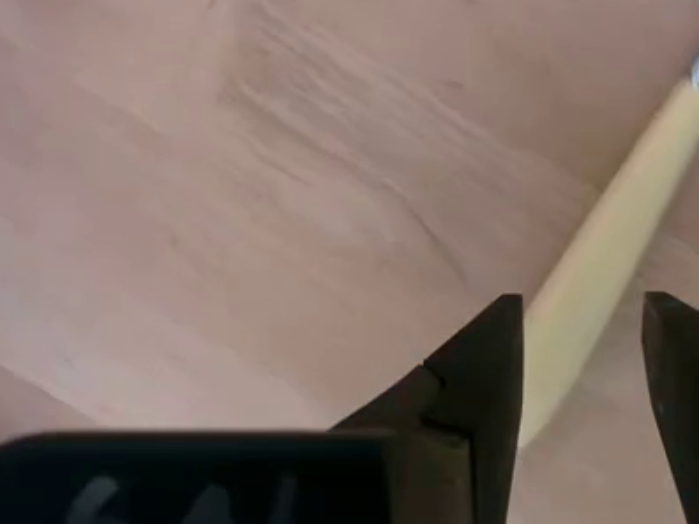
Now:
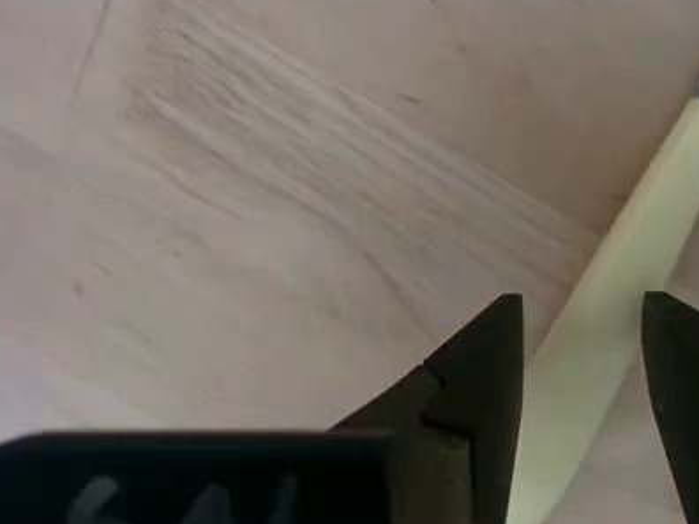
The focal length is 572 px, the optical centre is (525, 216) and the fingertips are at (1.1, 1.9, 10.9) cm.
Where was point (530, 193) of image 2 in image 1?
[548, 160]
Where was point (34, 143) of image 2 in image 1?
[143, 121]
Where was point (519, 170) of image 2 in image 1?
[540, 142]
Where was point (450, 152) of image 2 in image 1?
[484, 128]
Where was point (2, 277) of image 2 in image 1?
[112, 234]
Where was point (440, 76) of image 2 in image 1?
[474, 65]
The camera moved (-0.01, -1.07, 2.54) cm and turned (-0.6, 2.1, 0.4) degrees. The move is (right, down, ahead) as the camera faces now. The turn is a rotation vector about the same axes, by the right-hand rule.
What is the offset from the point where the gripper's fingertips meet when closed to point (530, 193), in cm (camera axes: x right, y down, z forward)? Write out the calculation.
Match in image 1: (548, 160)
Lens distortion: small
With the camera's turn undone = (548, 160) rotated by (0.6, -2.1, -0.4) degrees = (527, 154)
Parallax in y = 154 - 193 = -39 px
Pixels from centre = 154 - 216 = -62 px
Depth = (focal length * move down - pixels from centre * move ahead) / parallax = (572 * (-1.07) - (-62) * 2.54) / (-39) = (-612.04 - (-157.48)) / (-39) = -454.56 / (-39) = 11.7 cm
Right of the camera = (x - centre x) * depth / focal length = (530 - 525) * 11.7 / 572 = 0.1 cm
Down from the camera = (y - centre y) * depth / focal length = (193 - 216) * 11.7 / 572 = -0.5 cm
From the fingertips = (right, down, depth) - fingertips = (0.1, -0.5, 11.7) - (1.1, 1.9, 10.9) = (-1.0, -2.4, 0.8) cm
Would the fingertips close on that exact spot? no
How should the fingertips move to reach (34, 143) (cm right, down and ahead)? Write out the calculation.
Match in image 1: (143, 121)
Lens distortion: small
With the camera's turn undone = (143, 121) rotated by (0.6, -2.1, -0.4) degrees = (110, 115)
Parallax in x = 110 - 34 = 76 px
Pixels from centre = 110 - 525 = -415 px
Depth = (focal length * move right - pixels from centre * move ahead) / parallax = (572 * (-0.01) - (-415) * 2.54) / 76 = (-5.72 - (-1054.1)) / 76 = 1048.38 / 76 = 13.8 cm
Right of the camera ~ -12.0 cm
Down from the camera ~ -1.8 cm
From the fingertips = (right, down, depth) - fingertips = (-12.0, -1.8, 13.8) - (1.1, 1.9, 10.9) = (-13.1, -3.7, 2.9) cm
Would the fingertips close on that exact spot? no
